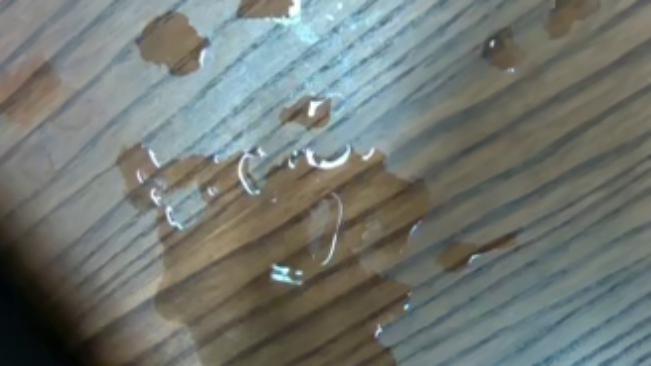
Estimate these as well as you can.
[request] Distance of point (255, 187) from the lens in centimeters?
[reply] 17.9 cm
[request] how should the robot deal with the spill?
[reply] press an absorbent cloth onto it and wipe inward so the liquid doesn't spread.
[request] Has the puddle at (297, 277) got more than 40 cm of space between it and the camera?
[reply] no
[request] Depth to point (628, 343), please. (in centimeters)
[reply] 17.3 cm
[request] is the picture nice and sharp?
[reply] not really, it's a bit soft and blurry, with bright glare reflecting off the surface.
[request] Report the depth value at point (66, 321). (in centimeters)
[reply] 19.3 cm
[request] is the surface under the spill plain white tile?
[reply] no, it's brownish wood grain
